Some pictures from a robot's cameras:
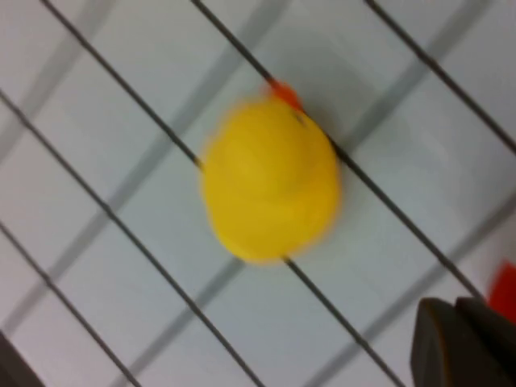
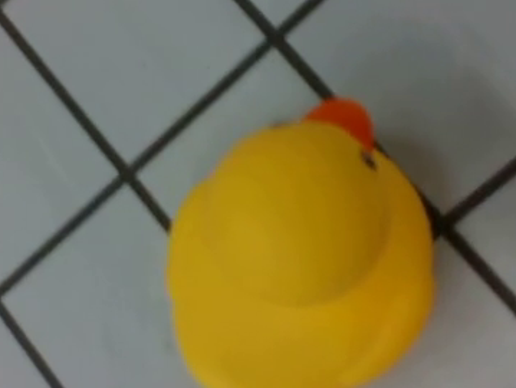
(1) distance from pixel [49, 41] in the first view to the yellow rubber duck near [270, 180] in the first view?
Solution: I get 4.8 inches.
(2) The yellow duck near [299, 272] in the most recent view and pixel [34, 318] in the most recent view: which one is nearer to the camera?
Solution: It's the yellow duck near [299, 272] in the most recent view.
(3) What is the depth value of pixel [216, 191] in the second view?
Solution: 5.5 inches from the camera.
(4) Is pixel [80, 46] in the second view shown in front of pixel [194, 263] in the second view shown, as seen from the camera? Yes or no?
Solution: no
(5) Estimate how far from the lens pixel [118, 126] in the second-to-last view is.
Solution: Approximately 7.7 inches.
